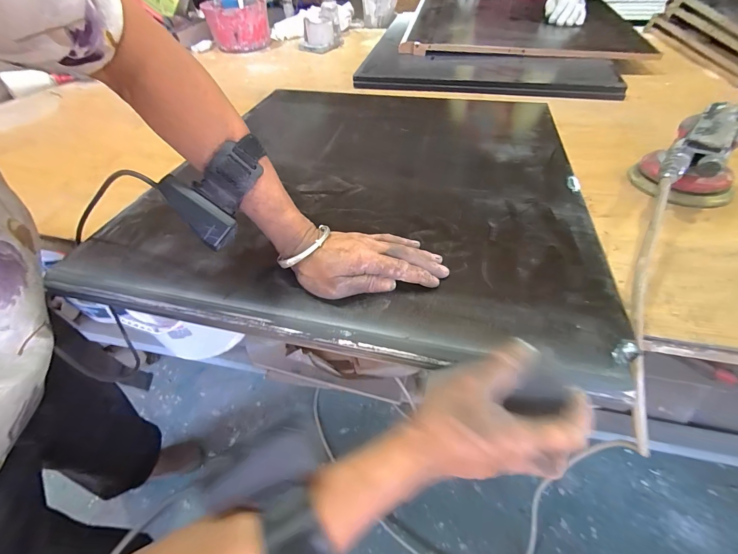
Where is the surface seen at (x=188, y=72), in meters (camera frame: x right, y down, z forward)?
(-0.137, -0.155, 0.240)

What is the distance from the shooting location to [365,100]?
65.2 centimetres

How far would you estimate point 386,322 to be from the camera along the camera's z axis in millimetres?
289

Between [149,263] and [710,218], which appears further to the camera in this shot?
[710,218]

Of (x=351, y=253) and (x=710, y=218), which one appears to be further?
(x=710, y=218)

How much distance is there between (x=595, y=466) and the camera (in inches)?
33.57

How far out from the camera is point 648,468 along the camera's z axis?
869 mm

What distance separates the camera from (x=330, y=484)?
0.204 meters

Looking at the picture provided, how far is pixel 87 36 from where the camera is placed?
201mm

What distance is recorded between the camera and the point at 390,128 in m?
0.546

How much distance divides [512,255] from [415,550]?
79.7cm

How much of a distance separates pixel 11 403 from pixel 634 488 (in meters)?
1.210

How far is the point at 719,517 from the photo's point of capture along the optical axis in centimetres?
78.5

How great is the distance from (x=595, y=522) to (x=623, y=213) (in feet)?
2.698

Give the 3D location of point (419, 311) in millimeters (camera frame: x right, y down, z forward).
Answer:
(48, 32, 296)

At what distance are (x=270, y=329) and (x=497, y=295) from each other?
216 mm

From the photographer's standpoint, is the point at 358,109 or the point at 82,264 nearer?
the point at 82,264

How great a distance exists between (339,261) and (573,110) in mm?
643

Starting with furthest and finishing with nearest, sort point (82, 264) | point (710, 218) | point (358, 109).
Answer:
1. point (358, 109)
2. point (710, 218)
3. point (82, 264)

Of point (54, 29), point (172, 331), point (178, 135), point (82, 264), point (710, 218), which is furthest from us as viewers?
point (172, 331)

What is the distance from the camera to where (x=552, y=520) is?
0.794 m

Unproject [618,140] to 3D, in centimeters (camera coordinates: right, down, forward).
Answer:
(41.7, -22.7, 52.9)

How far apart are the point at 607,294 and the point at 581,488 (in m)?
0.817
